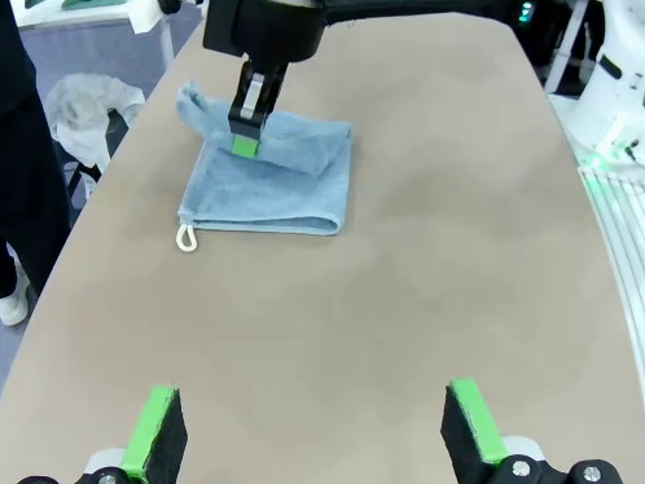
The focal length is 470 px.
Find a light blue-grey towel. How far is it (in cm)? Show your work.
Pixel: (290, 189)
Edges: (198, 156), (349, 164)
Size in the image = √((349 − 198)² + (164 − 156)²) = 151 px
Physical size ≈ 17.7 cm
Depth = focal length × physical size ÷ size in the image = 470 × 17.7 ÷ 151 = 55.1 cm
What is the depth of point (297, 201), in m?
0.496
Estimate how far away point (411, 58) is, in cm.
70.0
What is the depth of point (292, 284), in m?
0.435
